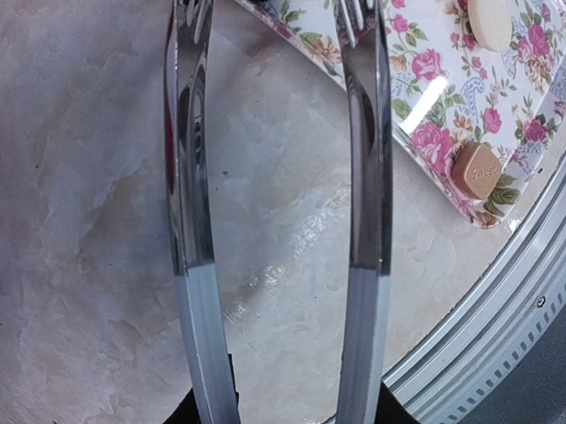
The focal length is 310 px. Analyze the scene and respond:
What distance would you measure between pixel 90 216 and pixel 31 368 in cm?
13.1

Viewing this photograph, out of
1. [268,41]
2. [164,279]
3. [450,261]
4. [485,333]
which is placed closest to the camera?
[268,41]

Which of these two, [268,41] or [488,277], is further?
[488,277]

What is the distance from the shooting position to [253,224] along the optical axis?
140 mm

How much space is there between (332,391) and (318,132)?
0.155 m

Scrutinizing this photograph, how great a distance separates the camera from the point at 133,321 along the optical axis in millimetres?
143

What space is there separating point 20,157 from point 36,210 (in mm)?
28

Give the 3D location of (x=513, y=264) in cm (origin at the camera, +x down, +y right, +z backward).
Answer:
(3.6, 15.7, -17.3)

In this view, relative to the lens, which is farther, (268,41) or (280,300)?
(280,300)

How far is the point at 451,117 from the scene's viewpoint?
13.7 cm

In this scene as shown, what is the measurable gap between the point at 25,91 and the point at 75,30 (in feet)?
0.126

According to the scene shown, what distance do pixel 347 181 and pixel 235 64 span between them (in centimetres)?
7.2

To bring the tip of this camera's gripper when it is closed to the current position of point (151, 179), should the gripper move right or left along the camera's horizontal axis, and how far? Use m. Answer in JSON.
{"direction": "left", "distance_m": 0.059}

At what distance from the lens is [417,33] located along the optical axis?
123mm

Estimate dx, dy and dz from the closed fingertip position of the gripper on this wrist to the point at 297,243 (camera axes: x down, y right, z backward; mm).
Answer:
(-36, 5, -51)

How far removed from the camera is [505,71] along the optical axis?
0.441 feet

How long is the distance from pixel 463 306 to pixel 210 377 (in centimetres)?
17.8

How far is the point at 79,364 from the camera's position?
146 millimetres

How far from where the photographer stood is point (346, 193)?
5.60 inches

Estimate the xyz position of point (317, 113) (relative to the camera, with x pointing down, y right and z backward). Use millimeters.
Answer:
(-43, 14, -131)

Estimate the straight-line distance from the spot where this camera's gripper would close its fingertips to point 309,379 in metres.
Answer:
0.091

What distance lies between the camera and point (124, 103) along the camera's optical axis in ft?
0.386

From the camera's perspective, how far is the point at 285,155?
0.439 feet

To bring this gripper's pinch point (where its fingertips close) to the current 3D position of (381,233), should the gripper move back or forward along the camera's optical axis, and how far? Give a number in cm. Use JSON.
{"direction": "back", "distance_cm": 4.2}

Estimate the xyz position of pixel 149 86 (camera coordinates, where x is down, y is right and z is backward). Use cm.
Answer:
(-5.4, -5.7, -11.7)

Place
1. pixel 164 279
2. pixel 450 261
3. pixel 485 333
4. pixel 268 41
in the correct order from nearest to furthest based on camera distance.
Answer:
pixel 268 41
pixel 164 279
pixel 450 261
pixel 485 333

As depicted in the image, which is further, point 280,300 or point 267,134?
point 280,300
